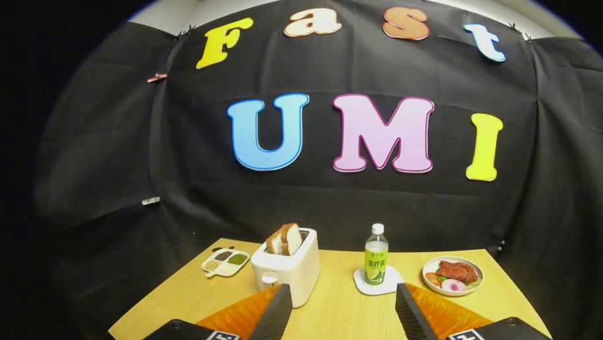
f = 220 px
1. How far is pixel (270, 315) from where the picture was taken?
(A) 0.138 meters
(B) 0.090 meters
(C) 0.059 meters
B
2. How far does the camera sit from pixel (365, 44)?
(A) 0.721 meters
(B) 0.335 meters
A
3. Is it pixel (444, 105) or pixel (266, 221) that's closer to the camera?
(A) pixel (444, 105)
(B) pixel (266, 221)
A
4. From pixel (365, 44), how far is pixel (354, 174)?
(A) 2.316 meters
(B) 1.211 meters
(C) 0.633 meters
C
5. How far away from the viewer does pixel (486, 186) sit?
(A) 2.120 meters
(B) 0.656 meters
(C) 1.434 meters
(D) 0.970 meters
B
